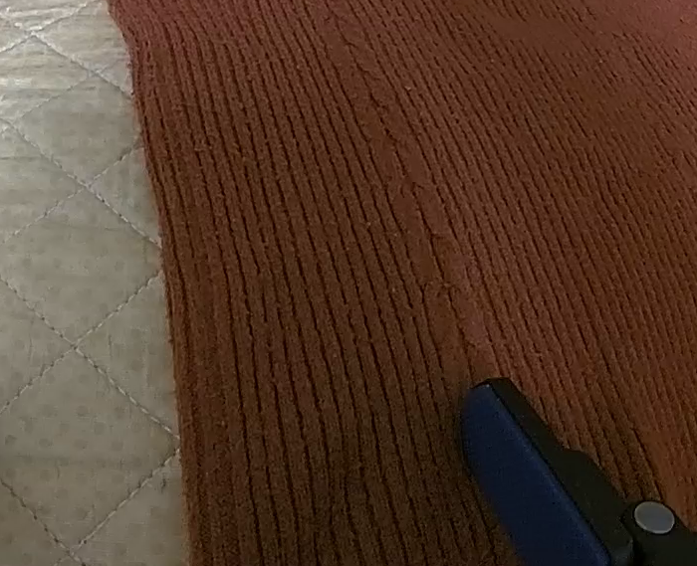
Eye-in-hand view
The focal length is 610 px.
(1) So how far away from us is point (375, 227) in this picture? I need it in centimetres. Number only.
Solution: 13.8
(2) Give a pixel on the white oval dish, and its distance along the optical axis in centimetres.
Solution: can't see any white oval dish
